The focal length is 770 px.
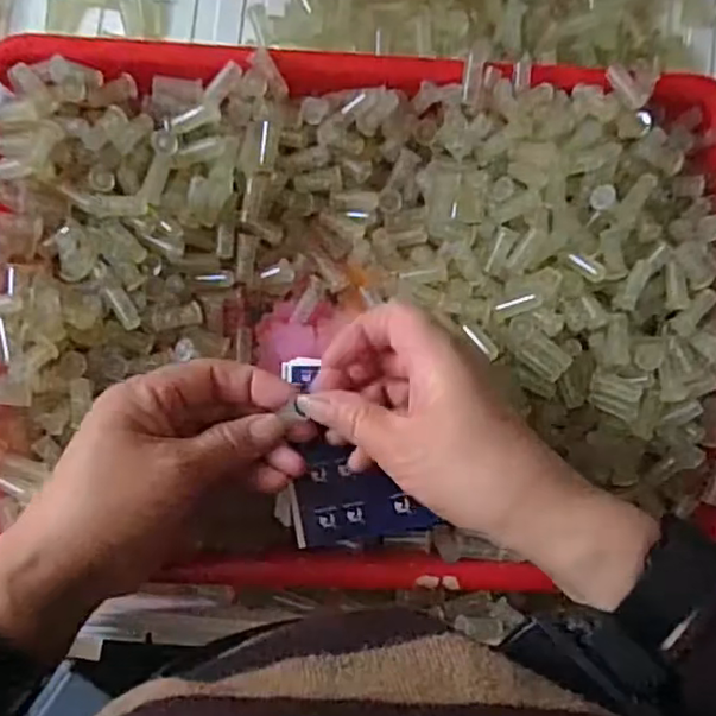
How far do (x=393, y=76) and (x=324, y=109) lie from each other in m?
0.038

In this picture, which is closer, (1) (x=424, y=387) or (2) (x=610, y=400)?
(1) (x=424, y=387)

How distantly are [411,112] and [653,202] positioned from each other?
0.425 feet

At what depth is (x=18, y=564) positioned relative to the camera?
0.949 ft

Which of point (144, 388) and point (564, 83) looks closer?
point (144, 388)

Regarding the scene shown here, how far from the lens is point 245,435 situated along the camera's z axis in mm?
341

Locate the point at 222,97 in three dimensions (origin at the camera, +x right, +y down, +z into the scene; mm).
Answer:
(-67, -127, 397)

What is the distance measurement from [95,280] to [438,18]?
0.229m

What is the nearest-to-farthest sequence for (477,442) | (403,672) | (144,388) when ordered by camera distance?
1. (403,672)
2. (477,442)
3. (144,388)

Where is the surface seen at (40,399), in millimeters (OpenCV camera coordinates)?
(-154, 21, 371)

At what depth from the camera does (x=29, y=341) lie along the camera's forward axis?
14.57 inches

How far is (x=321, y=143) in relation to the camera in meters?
0.402

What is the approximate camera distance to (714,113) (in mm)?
414

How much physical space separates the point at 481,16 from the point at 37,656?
38.4 centimetres

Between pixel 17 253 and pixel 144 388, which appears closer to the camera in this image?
pixel 144 388

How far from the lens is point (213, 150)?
0.393m

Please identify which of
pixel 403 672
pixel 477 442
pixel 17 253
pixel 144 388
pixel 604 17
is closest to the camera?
pixel 403 672

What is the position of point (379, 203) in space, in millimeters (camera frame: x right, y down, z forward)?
(11, -78, 409)

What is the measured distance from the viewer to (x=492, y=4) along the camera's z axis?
440 millimetres

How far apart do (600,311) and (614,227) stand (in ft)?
0.137

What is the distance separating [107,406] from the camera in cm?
32.5

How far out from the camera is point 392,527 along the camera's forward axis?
379 millimetres

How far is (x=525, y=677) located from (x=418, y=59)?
0.300 metres
